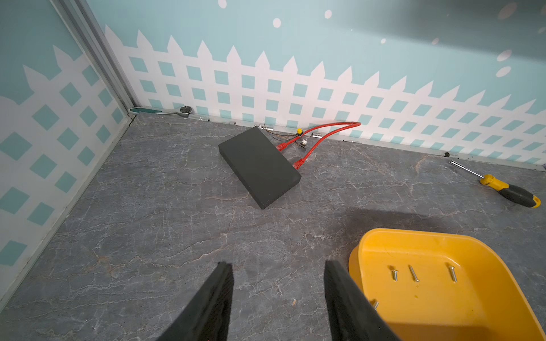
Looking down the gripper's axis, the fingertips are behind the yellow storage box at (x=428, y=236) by 7 inches.
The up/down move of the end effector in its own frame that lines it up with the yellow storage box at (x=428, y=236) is 6 inches down.
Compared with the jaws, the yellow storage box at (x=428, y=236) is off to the right.
